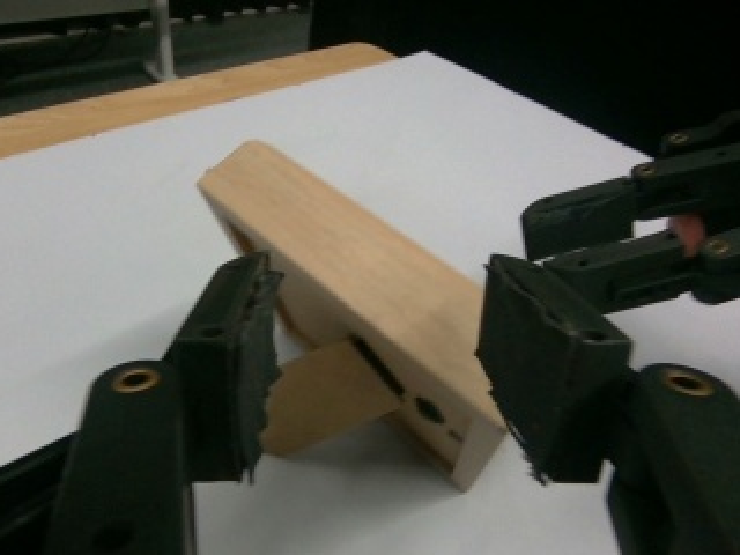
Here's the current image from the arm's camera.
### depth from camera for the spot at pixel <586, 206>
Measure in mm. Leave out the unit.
191

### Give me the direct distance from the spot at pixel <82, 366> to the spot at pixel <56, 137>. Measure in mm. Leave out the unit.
253

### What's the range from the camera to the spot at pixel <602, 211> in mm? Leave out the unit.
192

